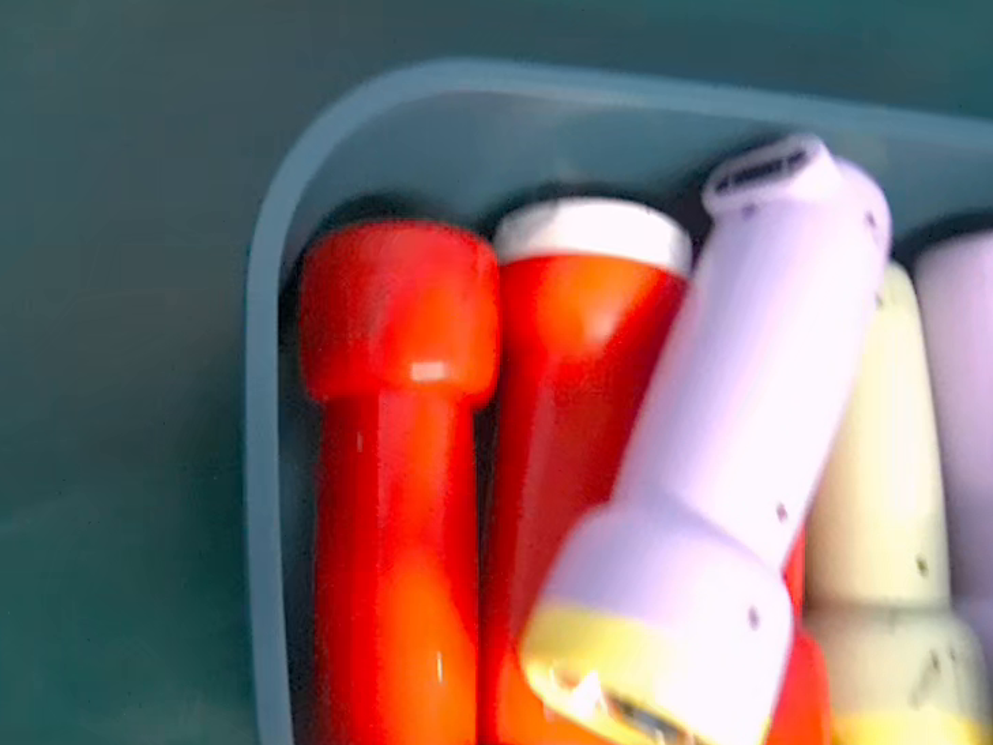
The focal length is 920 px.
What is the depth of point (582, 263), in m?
0.198
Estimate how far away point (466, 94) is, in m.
0.172
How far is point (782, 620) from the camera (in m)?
0.166
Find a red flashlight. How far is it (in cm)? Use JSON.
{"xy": [397, 282], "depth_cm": 18.7}
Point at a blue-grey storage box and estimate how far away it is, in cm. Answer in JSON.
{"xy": [496, 135], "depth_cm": 18.6}
